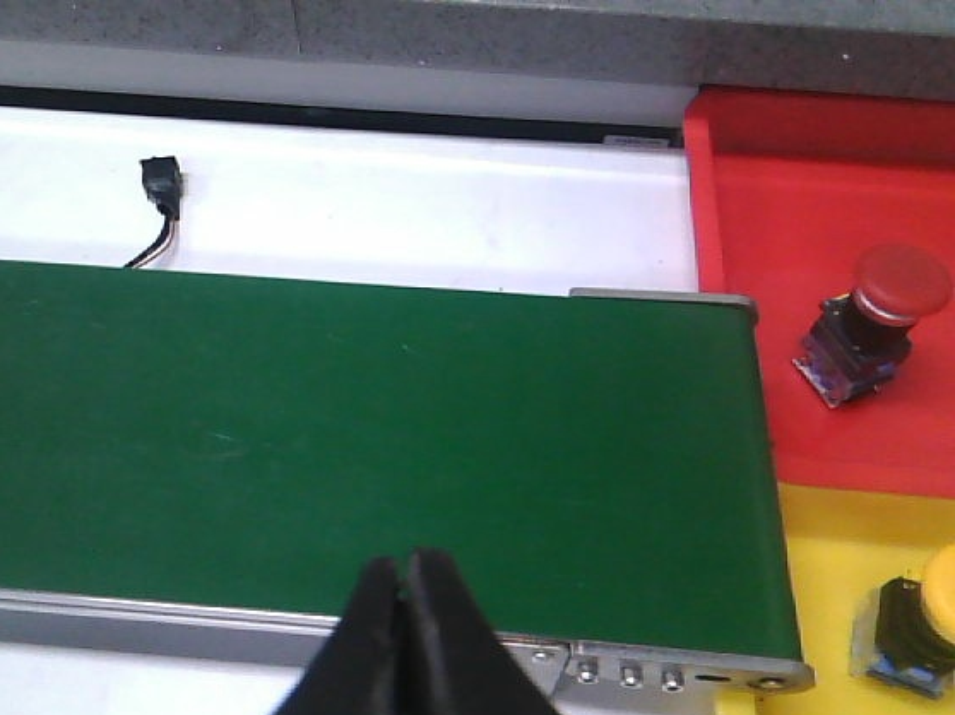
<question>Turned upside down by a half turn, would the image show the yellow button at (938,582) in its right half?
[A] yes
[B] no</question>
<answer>[B] no</answer>
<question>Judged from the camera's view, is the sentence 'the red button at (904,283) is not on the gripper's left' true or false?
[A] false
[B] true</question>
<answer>[B] true</answer>
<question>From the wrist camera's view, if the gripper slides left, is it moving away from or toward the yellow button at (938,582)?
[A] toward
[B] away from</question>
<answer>[B] away from</answer>
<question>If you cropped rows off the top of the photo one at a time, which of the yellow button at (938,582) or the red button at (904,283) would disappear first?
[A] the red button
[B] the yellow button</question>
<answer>[A] the red button</answer>
